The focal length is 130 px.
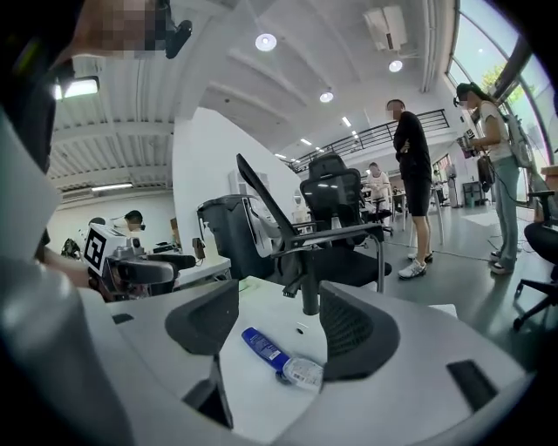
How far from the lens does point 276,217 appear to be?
437mm

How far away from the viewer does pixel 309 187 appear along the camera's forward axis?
3.630 feet

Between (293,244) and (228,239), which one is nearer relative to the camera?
(293,244)

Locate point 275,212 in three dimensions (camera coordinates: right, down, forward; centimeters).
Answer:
(-1.6, -2.1, 42.8)

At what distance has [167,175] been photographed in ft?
9.29

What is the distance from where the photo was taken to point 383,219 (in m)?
2.19

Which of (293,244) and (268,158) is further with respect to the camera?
(268,158)

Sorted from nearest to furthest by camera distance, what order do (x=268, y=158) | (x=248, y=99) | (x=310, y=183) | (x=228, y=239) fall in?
(x=310, y=183), (x=228, y=239), (x=268, y=158), (x=248, y=99)

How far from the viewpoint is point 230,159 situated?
8.946 feet

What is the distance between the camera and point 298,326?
10.57 inches

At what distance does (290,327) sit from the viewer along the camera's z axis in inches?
10.74

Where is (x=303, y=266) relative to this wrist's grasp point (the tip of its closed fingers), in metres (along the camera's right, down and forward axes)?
(0.062, 0.059, 0.185)

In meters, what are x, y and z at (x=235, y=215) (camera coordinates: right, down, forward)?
(-0.471, -0.033, 1.365)

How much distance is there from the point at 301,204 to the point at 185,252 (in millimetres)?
3874

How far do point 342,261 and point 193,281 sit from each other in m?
0.85

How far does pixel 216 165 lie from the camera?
96.28 inches

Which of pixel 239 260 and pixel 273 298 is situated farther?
pixel 239 260

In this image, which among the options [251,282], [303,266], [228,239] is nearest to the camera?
[303,266]

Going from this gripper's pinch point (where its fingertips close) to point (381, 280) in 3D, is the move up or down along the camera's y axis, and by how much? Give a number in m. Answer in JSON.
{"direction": "down", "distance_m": 0.200}

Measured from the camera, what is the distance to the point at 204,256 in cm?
105.7

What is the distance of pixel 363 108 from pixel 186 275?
7310mm

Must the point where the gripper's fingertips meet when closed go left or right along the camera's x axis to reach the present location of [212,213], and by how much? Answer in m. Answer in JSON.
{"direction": "left", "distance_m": 0.727}

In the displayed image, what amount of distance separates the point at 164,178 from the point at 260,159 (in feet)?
9.52

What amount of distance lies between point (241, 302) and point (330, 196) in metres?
0.97

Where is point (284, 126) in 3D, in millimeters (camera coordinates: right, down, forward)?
(224, -4489, 5686)

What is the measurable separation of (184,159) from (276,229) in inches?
59.64

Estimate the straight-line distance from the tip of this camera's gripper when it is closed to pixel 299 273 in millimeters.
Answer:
210
